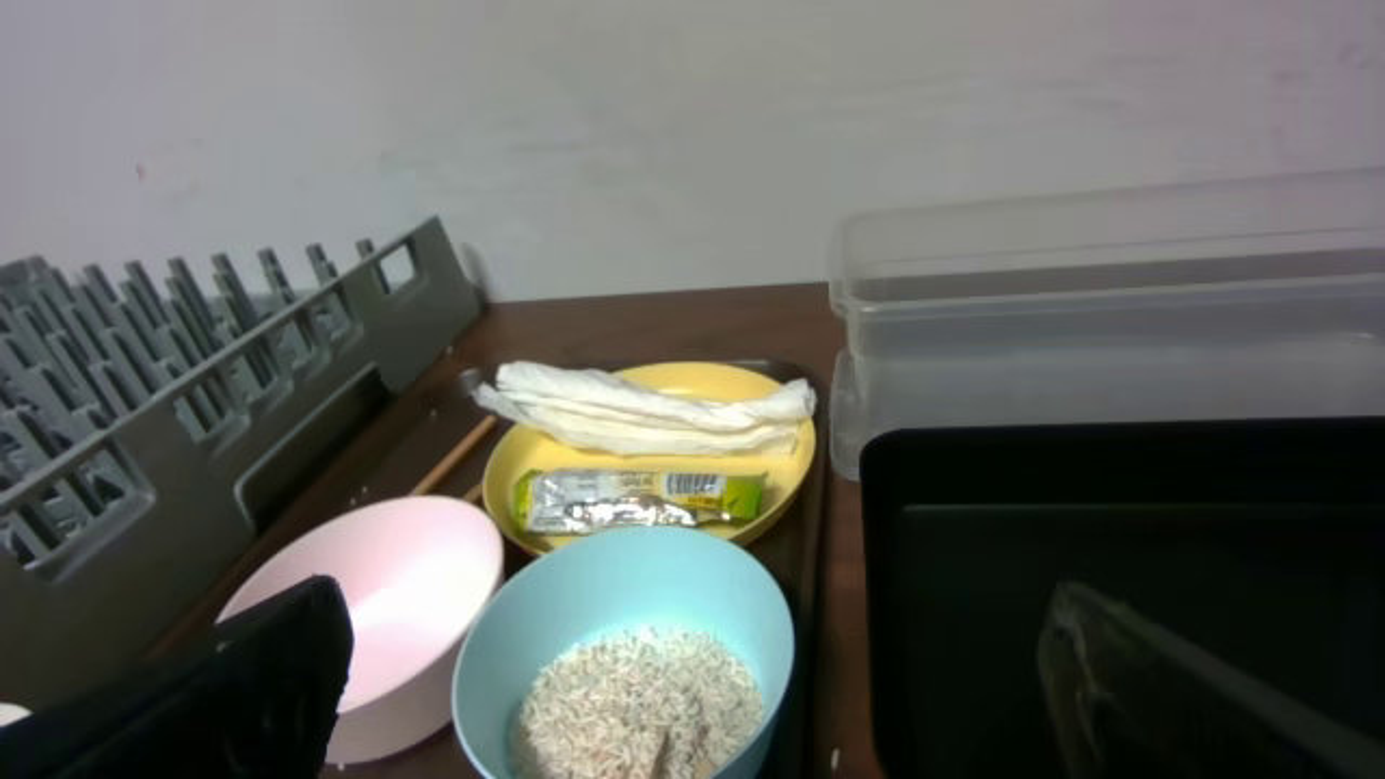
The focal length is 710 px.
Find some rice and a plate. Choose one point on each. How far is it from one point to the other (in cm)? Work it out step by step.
Rice: pixel (641, 706), depth ≈ 25.7 cm
Plate: pixel (526, 453), depth ≈ 42.7 cm
Difference in the image plane ≈ 11.1 cm
Depth difference = 42.7 - 25.7 = 17.0 cm
Straight-line distance = sqrt(difference in the image plane^2 + depth difference^2) = sqrt(11.1^2 + 17.0^2) = 20.3 cm
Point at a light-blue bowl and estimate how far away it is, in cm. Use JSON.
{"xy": [665, 576], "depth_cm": 30.1}
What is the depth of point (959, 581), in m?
0.307
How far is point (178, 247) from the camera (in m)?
0.722
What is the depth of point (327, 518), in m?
0.415
